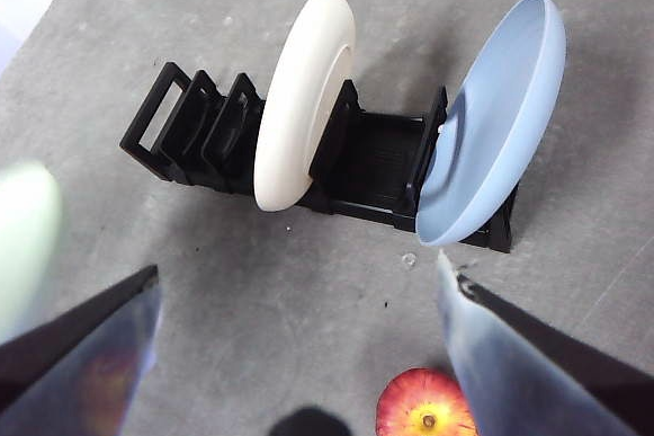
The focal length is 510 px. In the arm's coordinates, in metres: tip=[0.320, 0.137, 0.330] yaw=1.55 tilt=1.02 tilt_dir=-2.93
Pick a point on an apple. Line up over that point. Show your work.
Apple: at (427, 424)
Spot straight below the gripper: (431, 433)
Gap right in the image ≈ -0.001 m
Gap up in the image ≈ 0.005 m
Image right, in the arm's axes = (cos(yaw), sin(yaw)) = (cos(1.55), sin(1.55)) = (0.021, 1.000)
Image up, in the arm's axes = (-sin(yaw), cos(yaw)) = (-1.000, 0.021)
Move = gap right × image right + gap up × image up = -0.001 × (0.021, 1.000) + 0.005 × (-1.000, 0.021) = (-0.005, -0.001) m
New position = tip + move = (0.320, 0.137) + (-0.005, -0.001) = (0.315, 0.136) m
Length of the move = √((-0.005)² + (-0.001)²) = 0.005 m
Lined up to begin with (within 0.02 m)? 0.005 < 0.02, so yes
